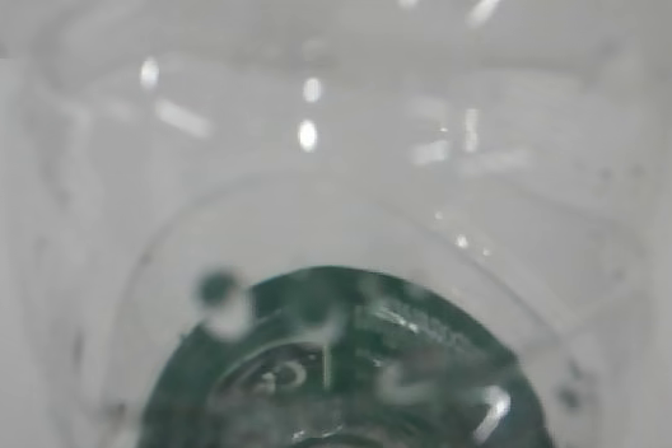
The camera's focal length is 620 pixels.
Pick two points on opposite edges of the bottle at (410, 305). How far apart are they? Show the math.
Actual span ~ 21.4 cm
Endpoints: (27, 305), (643, 305)
Span in the image = 643 - 27 = 616 px
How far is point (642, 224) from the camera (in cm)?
25.0
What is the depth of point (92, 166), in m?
0.289
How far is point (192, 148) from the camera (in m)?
0.301
